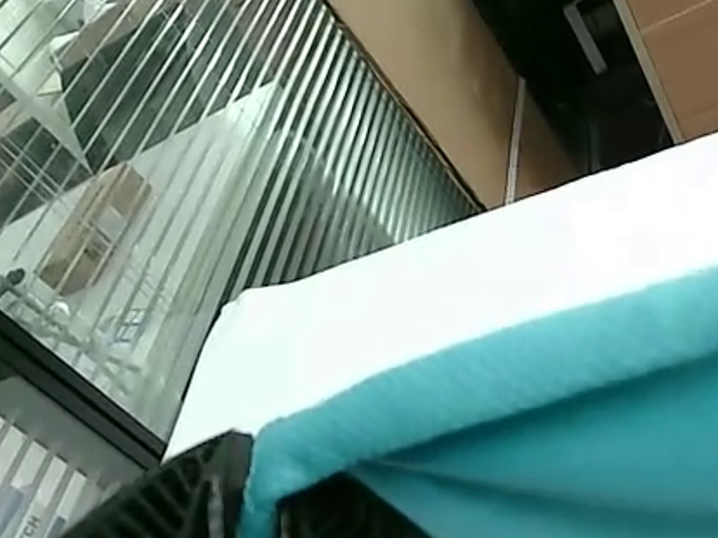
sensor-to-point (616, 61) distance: 2056 millimetres
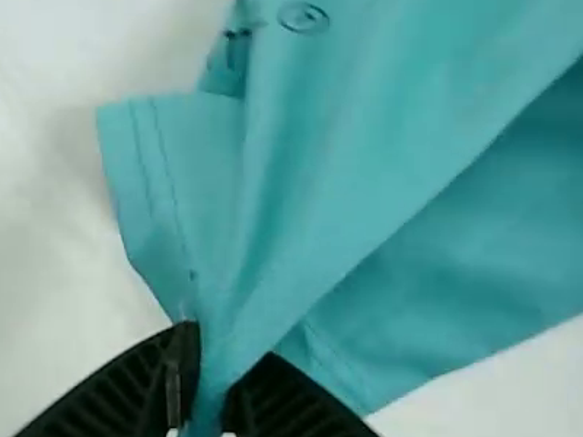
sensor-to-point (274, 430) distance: 102 millimetres
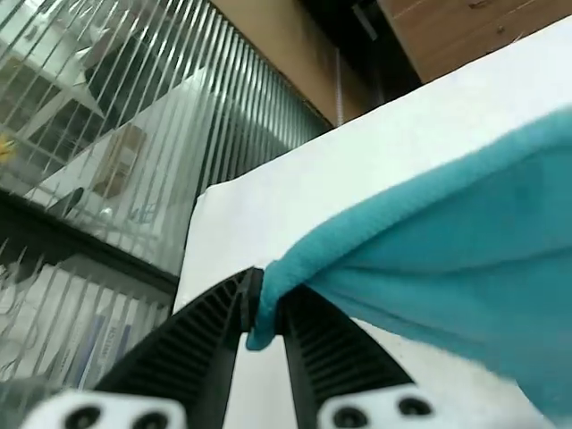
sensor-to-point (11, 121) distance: 592 millimetres
